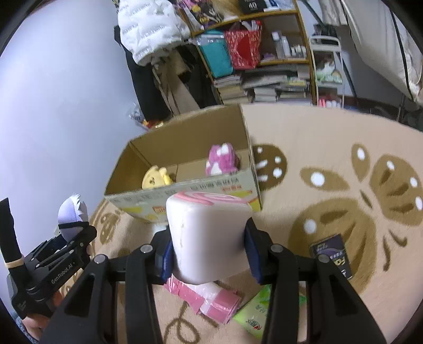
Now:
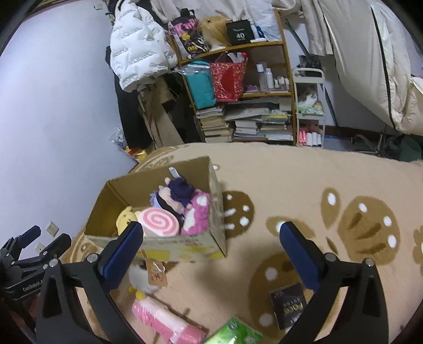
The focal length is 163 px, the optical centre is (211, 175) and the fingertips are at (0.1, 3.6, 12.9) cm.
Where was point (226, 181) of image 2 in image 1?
[255, 136]
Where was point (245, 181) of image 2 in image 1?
[274, 135]
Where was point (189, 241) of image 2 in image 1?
[227, 182]
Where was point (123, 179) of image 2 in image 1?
[147, 137]
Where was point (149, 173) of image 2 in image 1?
[176, 127]
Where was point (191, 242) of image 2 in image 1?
[229, 185]
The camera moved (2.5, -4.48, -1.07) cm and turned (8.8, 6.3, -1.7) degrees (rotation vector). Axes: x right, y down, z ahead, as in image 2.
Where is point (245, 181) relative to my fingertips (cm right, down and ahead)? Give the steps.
Same point in image 1: (274, 135)
Lens distortion: too large to triangulate
Estimated depth ≈ 37.2 cm
Right of the camera = (x − centre x) × depth ÷ focal length = (245 − 211) × 37.2 ÷ 163 = 7.8 cm
Down from the camera = (y − centre y) × depth ÷ focal length = (181 − 175) × 37.2 ÷ 163 = 1.4 cm
From the fingertips = (right, down, depth) − fingertips = (7.8, 1.4, 37.2) − (0.1, 3.6, 12.9) = (7.7, -2.2, 24.3) cm
Is that point where the fingertips would close? no
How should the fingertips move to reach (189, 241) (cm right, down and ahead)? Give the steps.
Same point in image 1: (227, 182)
Lens distortion: too large to triangulate
Estimated depth ≈ 19.2 cm
Right of the camera ≈ -2.9 cm
Down from the camera ≈ 8.3 cm
From the fingertips = (right, down, depth) − fingertips = (-2.9, 8.3, 19.2) − (0.1, 3.6, 12.9) = (-3.0, 4.7, 6.3) cm
Is that point where the fingertips would close? no
